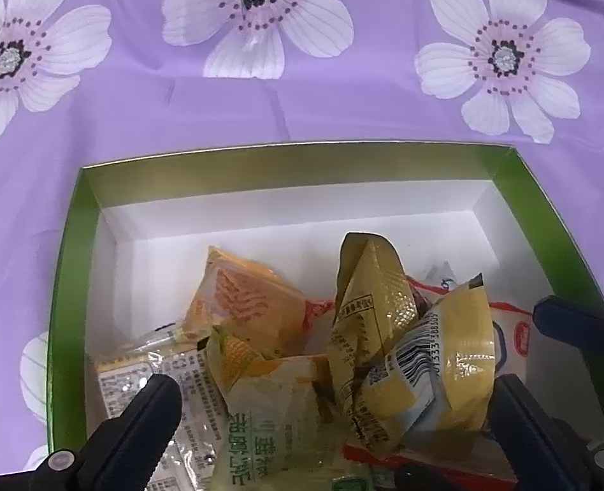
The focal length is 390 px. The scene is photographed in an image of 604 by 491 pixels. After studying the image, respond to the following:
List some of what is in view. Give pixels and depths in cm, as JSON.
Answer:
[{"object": "purple flowered cloth", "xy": [275, 98], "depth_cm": 34.2}, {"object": "pale green-lettered packet", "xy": [269, 436], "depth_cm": 12.9}, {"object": "green box", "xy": [66, 277], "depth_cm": 15.3}, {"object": "barcode", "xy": [422, 372], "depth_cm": 10.3}]

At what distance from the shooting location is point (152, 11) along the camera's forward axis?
337mm

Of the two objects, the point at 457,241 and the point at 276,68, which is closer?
the point at 457,241

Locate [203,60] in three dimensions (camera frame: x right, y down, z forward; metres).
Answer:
(-0.109, -0.199, 0.382)

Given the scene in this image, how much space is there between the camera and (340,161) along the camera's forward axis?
217 millimetres

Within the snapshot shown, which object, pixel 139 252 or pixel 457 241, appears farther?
pixel 457 241

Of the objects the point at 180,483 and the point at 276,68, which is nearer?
the point at 180,483

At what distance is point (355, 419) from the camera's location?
0.385 feet

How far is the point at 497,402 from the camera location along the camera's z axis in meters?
0.09

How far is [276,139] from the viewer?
0.996 ft

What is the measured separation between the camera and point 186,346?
0.518ft

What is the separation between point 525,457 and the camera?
0.235 ft

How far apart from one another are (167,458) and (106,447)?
82 millimetres

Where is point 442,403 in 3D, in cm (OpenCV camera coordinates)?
(4.0, 4.5, 10.0)

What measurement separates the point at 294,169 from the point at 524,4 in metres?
0.39

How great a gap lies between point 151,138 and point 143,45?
156 mm

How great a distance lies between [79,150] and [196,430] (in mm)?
236

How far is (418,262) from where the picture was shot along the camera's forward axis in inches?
9.92
